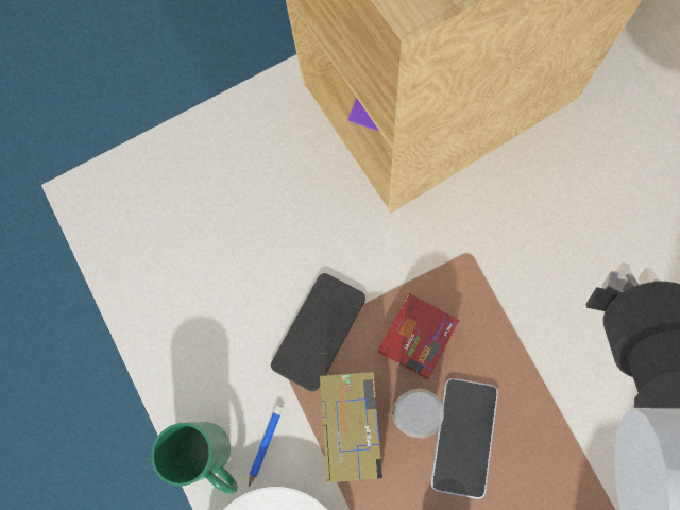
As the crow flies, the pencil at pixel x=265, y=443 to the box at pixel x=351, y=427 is 13.5 cm.
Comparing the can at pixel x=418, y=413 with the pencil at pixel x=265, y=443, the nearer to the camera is the can.
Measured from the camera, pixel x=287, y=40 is 187.4 cm away.
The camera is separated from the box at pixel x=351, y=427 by 78.7 cm.
